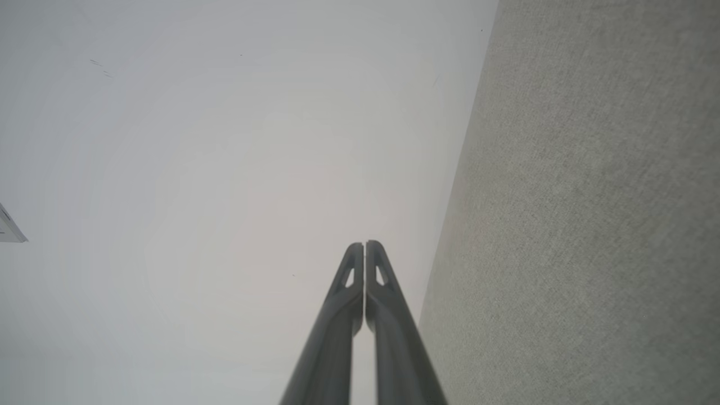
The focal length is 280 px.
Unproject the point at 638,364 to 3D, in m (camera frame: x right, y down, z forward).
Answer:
(0.143, 0.084, 0.133)

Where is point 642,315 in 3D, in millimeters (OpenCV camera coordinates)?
(142, 57, 131)

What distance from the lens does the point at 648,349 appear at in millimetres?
128

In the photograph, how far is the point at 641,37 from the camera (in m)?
0.129

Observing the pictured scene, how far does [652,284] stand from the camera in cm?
12.7

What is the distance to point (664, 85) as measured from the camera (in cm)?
11.9

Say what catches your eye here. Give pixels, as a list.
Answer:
- tabletop (591, 225)
- wall (197, 168)

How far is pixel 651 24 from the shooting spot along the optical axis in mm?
123

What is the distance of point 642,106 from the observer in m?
0.130

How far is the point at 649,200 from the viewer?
0.128m

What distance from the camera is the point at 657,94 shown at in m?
0.122
